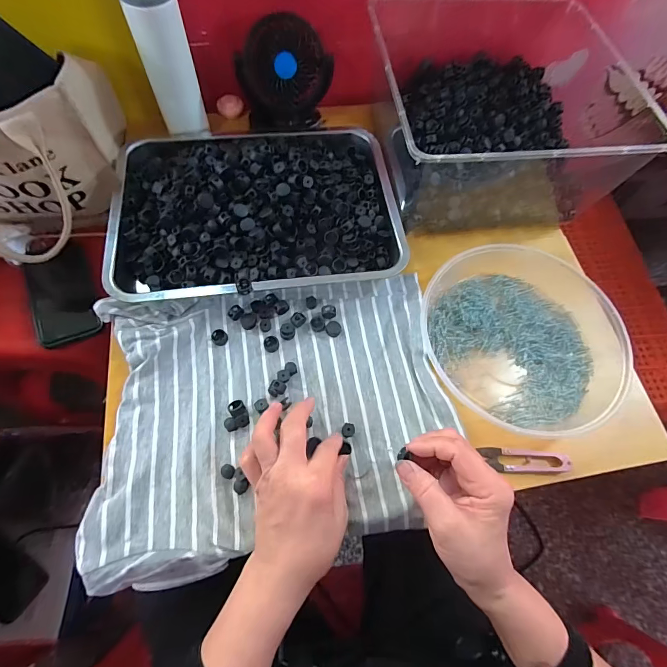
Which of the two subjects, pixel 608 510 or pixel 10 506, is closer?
pixel 10 506

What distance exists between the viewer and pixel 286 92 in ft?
1.66

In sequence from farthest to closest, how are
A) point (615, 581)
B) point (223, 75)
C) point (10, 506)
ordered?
point (615, 581)
point (10, 506)
point (223, 75)

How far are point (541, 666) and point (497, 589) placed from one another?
6.0 cm

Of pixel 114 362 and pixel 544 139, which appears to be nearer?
pixel 114 362

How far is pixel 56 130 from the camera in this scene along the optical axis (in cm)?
41.9

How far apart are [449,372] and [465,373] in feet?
0.06

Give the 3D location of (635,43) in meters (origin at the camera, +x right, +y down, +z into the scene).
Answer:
(0.467, -0.449, 0.580)

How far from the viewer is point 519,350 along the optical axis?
0.44 m

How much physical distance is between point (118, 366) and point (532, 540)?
912 millimetres

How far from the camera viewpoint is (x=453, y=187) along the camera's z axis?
49.9 centimetres

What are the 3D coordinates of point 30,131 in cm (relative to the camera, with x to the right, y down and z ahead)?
(-32.1, -21.5, 39.9)

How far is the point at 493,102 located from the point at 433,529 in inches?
21.28

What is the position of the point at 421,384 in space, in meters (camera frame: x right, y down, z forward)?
(0.098, 0.056, 0.417)

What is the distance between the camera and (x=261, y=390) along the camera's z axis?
410mm

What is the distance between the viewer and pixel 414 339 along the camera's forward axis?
1.444ft

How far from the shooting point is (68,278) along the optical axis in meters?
0.66

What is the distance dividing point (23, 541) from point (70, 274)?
44.9 cm

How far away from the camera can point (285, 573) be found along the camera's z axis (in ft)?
0.96

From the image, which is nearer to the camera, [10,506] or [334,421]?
[334,421]

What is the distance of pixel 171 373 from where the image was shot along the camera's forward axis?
1.348 ft

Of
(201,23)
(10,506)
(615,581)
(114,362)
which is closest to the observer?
(114,362)

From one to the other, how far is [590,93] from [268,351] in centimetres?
71.7
